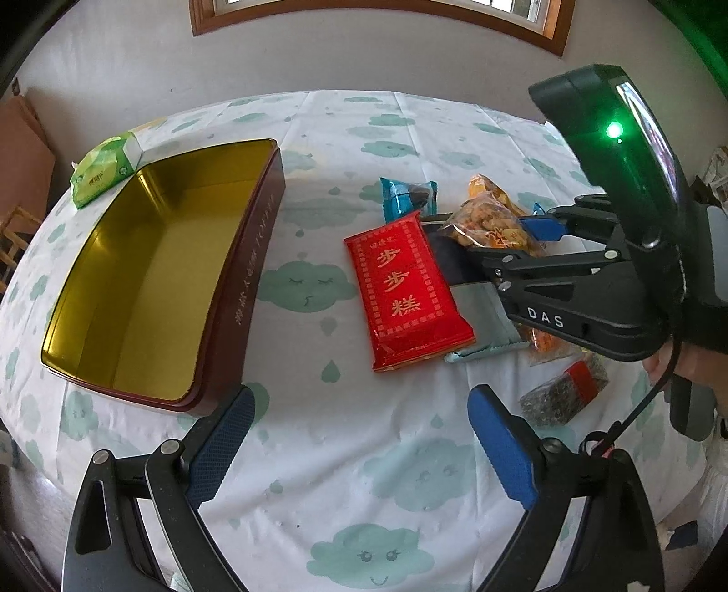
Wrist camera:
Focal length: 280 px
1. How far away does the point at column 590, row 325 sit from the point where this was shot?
~8.1 cm
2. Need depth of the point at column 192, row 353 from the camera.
~16.8 cm
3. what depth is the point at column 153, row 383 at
~15.5 cm
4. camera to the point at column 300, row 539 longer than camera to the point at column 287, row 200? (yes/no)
No
